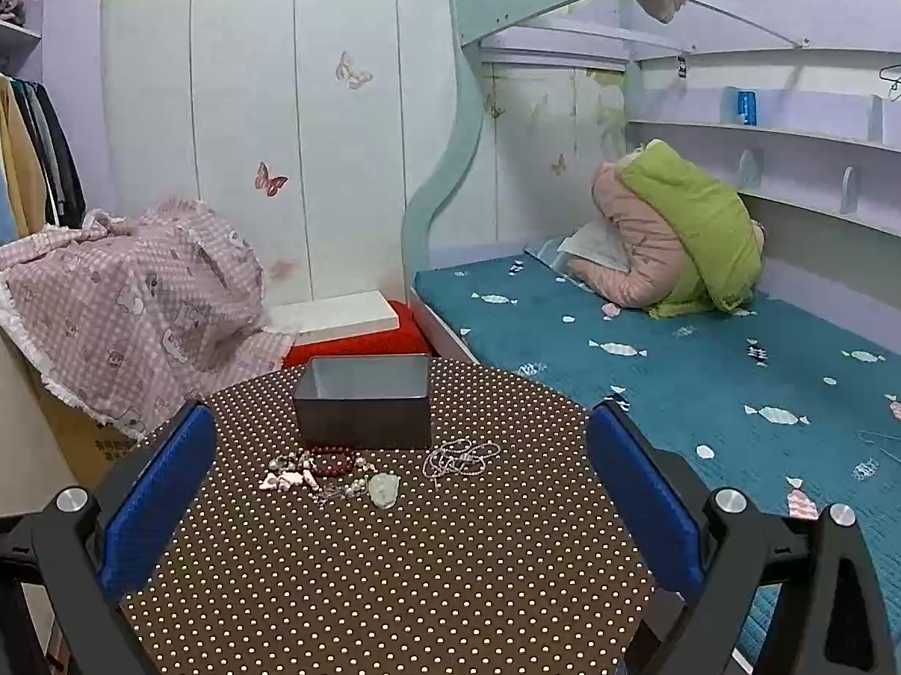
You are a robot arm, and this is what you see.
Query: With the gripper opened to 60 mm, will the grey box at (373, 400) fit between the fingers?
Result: No
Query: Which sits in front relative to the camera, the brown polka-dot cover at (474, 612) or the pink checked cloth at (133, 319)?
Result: The brown polka-dot cover
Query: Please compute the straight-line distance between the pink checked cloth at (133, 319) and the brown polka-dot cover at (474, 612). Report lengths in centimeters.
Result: 93 cm
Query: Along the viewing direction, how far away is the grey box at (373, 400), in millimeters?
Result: 450 mm
